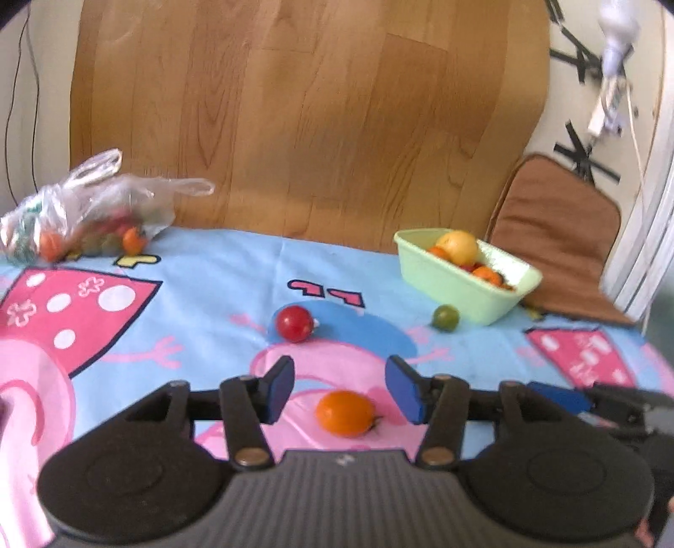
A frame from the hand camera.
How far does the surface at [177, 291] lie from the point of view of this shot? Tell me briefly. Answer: About 10.5 inches from the camera.
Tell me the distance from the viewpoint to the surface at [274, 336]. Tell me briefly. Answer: Around 9.8 inches.
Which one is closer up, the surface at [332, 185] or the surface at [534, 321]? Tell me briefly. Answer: It's the surface at [534, 321].
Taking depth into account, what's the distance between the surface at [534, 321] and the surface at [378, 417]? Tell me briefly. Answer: Straight line: 11.2 inches.
